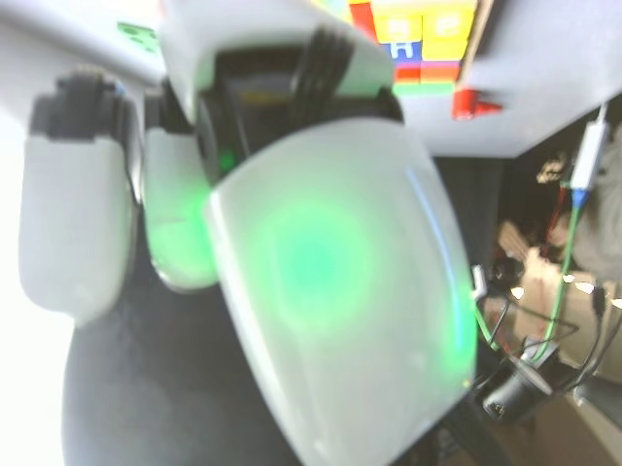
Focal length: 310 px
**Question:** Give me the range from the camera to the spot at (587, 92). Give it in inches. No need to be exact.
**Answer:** 13 in.

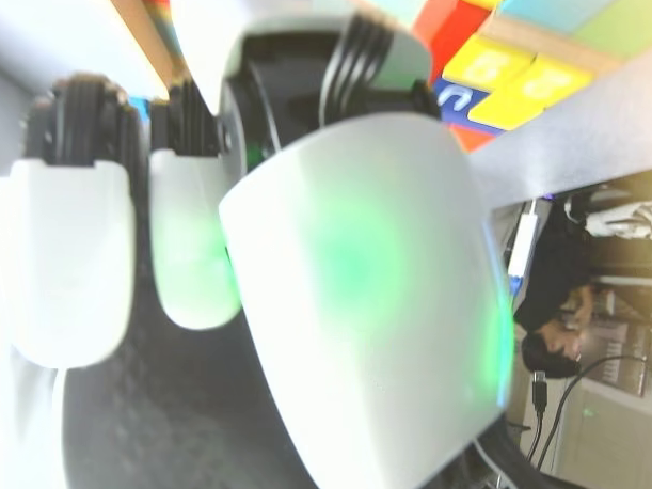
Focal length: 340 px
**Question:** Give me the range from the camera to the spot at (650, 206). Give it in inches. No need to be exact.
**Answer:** 34 in.

